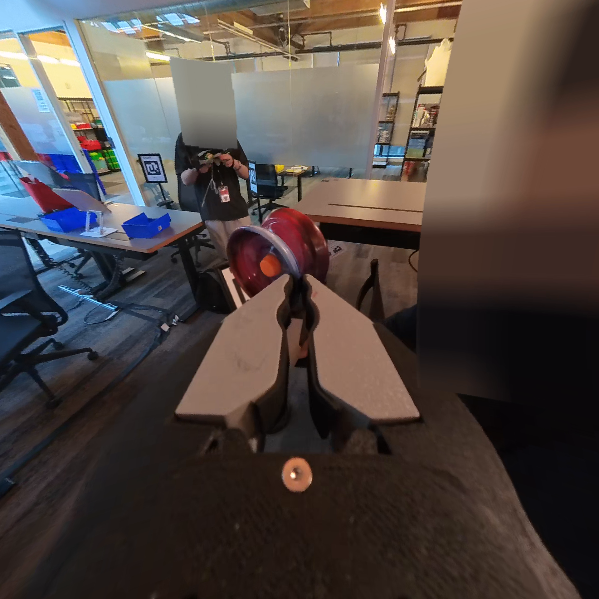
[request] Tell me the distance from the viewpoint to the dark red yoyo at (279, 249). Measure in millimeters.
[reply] about 129mm
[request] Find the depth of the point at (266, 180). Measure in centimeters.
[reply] about 400.5cm
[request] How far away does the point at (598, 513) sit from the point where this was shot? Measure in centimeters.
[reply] about 20.9cm
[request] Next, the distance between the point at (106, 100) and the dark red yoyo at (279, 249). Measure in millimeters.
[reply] about 5221mm
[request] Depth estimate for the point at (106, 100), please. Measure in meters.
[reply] about 3.581m
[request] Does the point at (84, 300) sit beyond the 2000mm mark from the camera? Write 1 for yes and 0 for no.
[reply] 1
